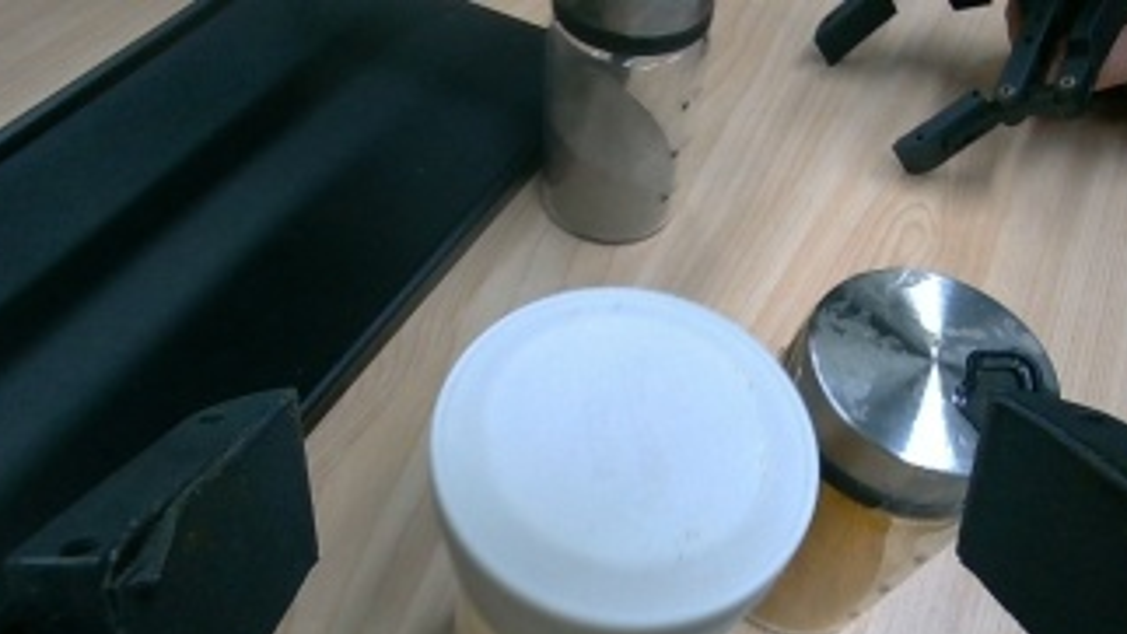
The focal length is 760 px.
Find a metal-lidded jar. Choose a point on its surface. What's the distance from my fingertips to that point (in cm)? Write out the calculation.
Where the fingertips would meet: at (645, 434), depth ≈ 11.2 cm
Metal-lidded jar: at (624, 43), depth ≈ 27.0 cm
Ahead = object depth - fingertip depth = 27.0 - 11.2 = 15.8 cm
Right of the fingertips ≈ 0.7 cm
Down from the fingertips ≈ -13.7 cm
Distance = √(ahead² + right² + down²) = √(15.8² + 0.7² + (-13.7)²) = 20.9 cm
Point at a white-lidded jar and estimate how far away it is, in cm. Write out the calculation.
Location: (621, 446)
Edges: (452, 554), (810, 509)
Apparent size = √((810 - 452)² + (554 - 509)²) = 361 px
Actual size ≈ 5.5 cm
Distance = focal length × actual size / apparent size = 760 × 5.5 / 361 = 11.6 cm
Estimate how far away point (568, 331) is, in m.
0.13
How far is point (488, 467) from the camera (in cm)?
11.7
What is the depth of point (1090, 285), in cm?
34.2
